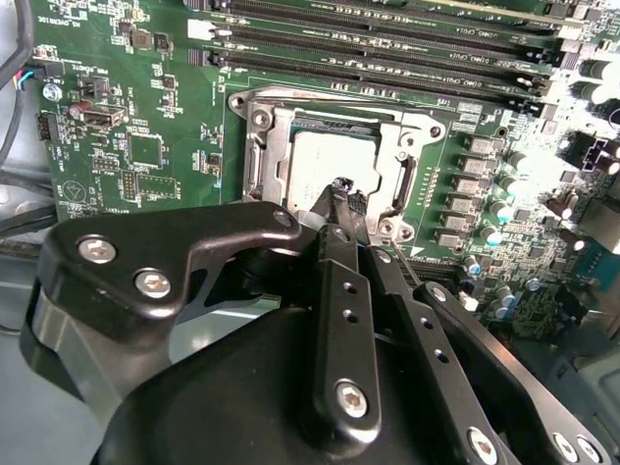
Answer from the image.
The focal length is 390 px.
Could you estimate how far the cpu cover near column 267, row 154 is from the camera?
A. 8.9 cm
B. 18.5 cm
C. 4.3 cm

B. 18.5 cm

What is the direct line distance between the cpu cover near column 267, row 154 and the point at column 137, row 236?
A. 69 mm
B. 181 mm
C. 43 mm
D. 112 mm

D. 112 mm

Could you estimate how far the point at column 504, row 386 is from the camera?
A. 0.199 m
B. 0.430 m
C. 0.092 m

C. 0.092 m

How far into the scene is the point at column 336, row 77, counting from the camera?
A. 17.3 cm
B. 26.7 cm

A. 17.3 cm

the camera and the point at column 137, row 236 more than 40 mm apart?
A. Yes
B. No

A. Yes

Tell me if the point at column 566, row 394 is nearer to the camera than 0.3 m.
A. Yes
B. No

A. Yes

